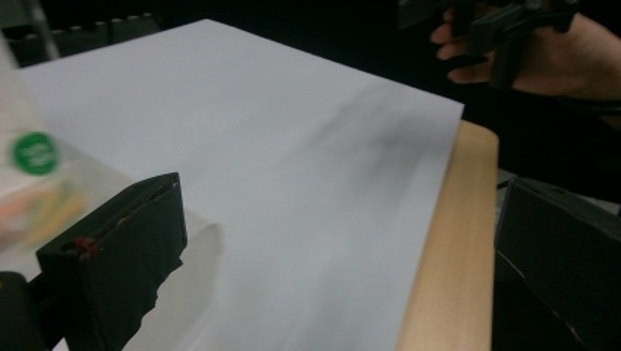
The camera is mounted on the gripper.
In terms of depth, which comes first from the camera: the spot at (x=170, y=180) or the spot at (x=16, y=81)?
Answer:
the spot at (x=170, y=180)
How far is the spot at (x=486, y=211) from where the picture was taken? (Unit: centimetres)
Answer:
around 34.7 centimetres
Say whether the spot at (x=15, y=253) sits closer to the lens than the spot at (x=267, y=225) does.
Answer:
yes
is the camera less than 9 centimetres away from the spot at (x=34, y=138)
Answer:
no
